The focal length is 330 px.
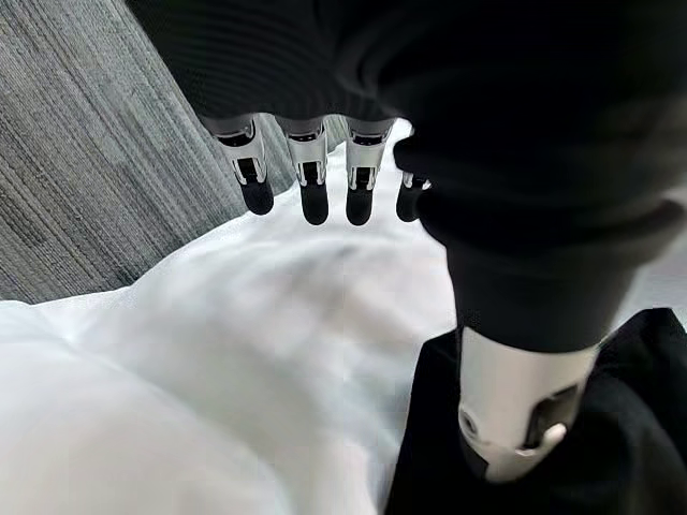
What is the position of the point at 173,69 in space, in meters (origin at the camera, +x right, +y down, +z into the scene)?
(-0.040, -0.047, 0.076)

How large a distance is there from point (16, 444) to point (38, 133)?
50.8cm

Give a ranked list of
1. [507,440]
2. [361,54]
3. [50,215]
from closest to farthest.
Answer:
1. [361,54]
2. [507,440]
3. [50,215]

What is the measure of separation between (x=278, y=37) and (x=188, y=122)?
0.645 metres

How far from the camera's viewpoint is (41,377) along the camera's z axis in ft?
0.529

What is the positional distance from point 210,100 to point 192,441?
128 mm

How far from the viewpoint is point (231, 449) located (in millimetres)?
139

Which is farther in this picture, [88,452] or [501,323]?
[88,452]

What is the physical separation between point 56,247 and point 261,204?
0.462 m

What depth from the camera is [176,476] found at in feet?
0.419

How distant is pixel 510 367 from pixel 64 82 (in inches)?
26.52

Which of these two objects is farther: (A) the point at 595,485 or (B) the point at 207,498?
(B) the point at 207,498

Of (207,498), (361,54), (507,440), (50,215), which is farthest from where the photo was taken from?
(50,215)

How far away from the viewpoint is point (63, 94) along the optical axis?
0.479 m

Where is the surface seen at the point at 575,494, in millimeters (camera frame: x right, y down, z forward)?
(61, 59, 92)

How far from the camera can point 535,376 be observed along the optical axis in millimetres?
72

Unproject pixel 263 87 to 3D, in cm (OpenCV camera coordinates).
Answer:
(-1.9, -4.2, 7.5)

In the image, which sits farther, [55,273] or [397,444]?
[55,273]

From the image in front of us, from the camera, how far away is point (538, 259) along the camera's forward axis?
0.055 metres

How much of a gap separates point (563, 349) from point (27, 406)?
209 mm

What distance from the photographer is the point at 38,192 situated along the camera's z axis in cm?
45.2

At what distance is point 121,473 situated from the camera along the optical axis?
0.127 metres

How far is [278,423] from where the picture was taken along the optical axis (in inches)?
5.61
